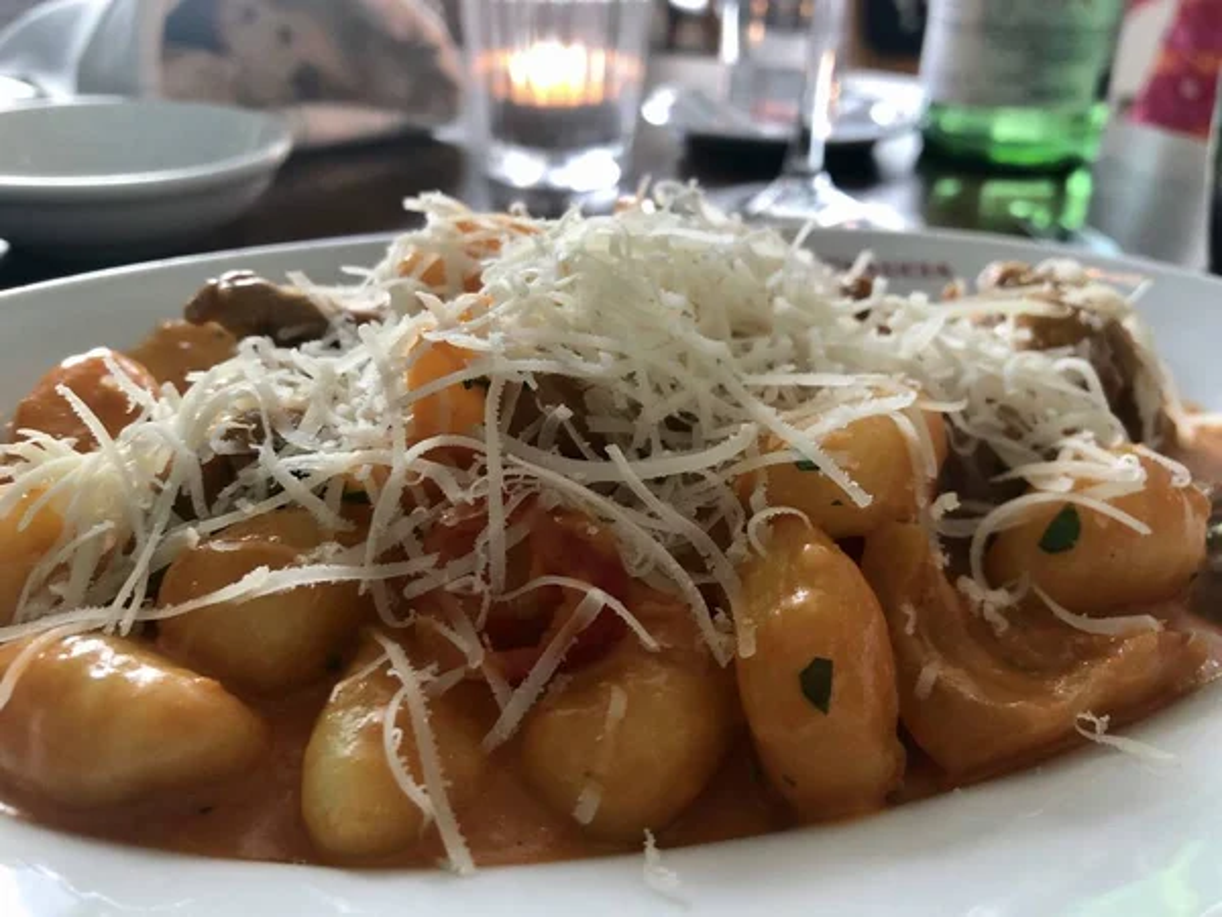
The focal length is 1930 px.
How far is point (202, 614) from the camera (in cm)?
20.1
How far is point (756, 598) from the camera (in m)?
0.197
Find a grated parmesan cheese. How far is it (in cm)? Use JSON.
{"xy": [1119, 742], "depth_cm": 19.6}
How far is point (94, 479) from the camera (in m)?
0.212
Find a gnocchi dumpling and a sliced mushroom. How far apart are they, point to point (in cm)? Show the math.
Gnocchi dumpling: pixel (817, 675), depth: about 19.0 cm
Sliced mushroom: pixel (1009, 667), depth: about 20.7 cm
Difference in the image plane: about 2.2 cm
Depth difference = 20.7 - 19.0 = 1.7 cm
Straight-line distance = sqrt(difference in the image plane^2 + depth difference^2) = sqrt(2.2^2 + 1.7^2) = 2.8 cm
